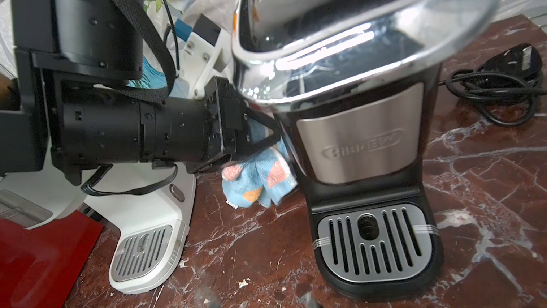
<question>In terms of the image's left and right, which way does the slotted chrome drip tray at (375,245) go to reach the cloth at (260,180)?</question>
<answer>left</answer>
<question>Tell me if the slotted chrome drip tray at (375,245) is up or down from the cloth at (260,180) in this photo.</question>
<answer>down</answer>
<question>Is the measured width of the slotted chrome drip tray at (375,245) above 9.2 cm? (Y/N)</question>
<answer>N</answer>
